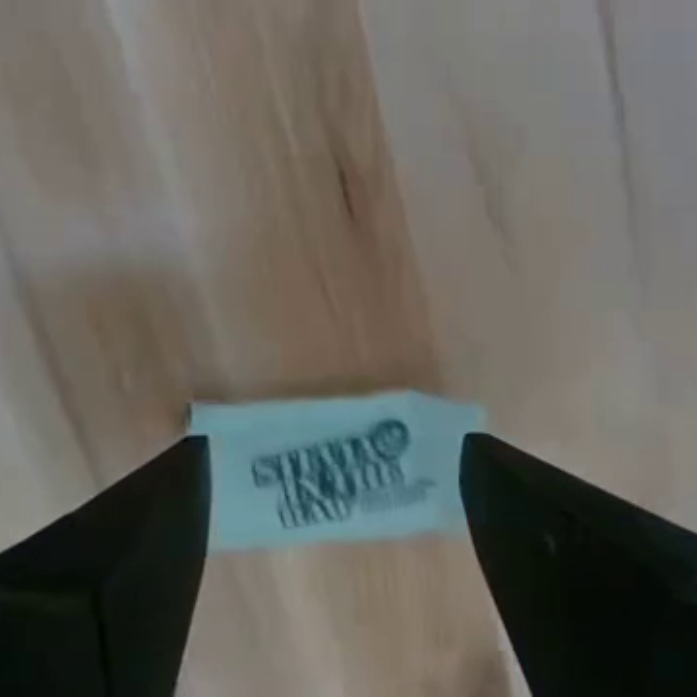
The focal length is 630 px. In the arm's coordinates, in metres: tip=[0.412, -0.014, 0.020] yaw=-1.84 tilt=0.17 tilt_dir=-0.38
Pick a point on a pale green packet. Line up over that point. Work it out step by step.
Pale green packet: pixel (333, 467)
Spot straight below the gripper: (332, 427)
Offset right in the picture: about 0.000 m
Offset up in the picture: about -0.009 m
Picture right, in the arm's axes = (cos(yaw), sin(yaw)) = (cos(-1.84), sin(-1.84)) = (-0.266, -0.964)
Picture up, in the arm's axes = (-sin(yaw), cos(yaw)) = (0.964, -0.266)
Move = offset right * picture right + offset up * picture up = 0.000 * (-0.266, -0.964) + (-0.009) * (0.964, -0.266) = (-0.009, 0.002) m
New position = tip + move = (0.412, -0.014) + (-0.009, 0.002) = (0.403, -0.012) m
Length of the move = sqrt((-0.009)^2 + 0.002^2) = 0.009 m
Lined up to begin with (within 0.02 m)? 0.009 < 0.02, so yes
